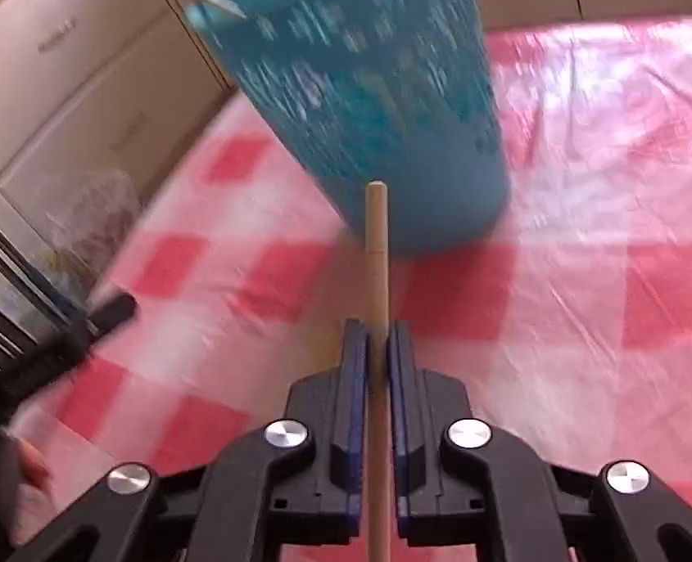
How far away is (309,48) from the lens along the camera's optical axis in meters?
0.165

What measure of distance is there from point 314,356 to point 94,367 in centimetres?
17.4

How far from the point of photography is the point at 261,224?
343 millimetres

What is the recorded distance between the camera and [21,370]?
0.601 feet

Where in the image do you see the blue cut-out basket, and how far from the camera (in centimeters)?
(379, 108), 18.7 centimeters

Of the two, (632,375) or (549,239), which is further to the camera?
(549,239)

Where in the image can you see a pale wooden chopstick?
(377,239)

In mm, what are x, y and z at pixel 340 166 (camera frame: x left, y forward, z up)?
(3, 218, 50)

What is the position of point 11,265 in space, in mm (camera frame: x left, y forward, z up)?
(539, 683, 6)

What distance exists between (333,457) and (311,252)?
0.750 feet

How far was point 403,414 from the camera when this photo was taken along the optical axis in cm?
9.1

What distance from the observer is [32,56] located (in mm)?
958

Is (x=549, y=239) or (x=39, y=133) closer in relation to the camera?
(x=549, y=239)

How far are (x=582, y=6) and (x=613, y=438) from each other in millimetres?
1105

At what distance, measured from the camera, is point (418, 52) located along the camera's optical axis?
17.3 centimetres

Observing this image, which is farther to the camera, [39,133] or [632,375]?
[39,133]

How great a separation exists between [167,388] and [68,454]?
89 mm

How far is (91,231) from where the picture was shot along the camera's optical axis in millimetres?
888

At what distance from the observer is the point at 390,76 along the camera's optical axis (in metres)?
0.176
